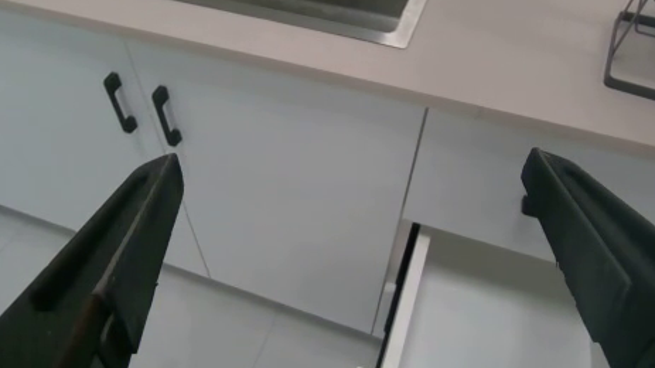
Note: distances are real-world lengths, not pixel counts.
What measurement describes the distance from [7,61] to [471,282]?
802 mm

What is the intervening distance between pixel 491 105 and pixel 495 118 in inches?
0.53

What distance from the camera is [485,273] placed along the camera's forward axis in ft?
2.541

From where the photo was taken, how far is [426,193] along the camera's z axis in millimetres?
586

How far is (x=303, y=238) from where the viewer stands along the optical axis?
759mm

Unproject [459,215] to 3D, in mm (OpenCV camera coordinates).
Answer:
(170, 41, 600)

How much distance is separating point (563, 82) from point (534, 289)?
39.7 centimetres

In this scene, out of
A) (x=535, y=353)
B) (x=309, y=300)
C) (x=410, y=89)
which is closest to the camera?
(x=410, y=89)

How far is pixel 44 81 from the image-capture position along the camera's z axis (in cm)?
66.7

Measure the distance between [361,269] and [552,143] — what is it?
399mm

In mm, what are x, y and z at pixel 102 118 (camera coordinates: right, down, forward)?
(-344, -101, 686)

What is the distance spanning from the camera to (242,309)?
1.074 meters

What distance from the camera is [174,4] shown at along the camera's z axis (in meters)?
0.542

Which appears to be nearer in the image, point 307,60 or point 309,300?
point 307,60

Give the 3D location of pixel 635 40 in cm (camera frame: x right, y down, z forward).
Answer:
(38.7, -18.1, 57.4)

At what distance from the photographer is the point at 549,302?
2.438 ft

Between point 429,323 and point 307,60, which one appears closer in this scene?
point 307,60

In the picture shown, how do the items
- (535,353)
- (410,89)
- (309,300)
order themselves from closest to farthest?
(410,89), (535,353), (309,300)

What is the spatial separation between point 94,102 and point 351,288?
1.714 feet

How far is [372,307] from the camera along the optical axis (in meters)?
0.866

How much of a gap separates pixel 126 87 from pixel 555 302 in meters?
0.733

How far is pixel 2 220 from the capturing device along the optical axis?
1184mm

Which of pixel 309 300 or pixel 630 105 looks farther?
pixel 309 300
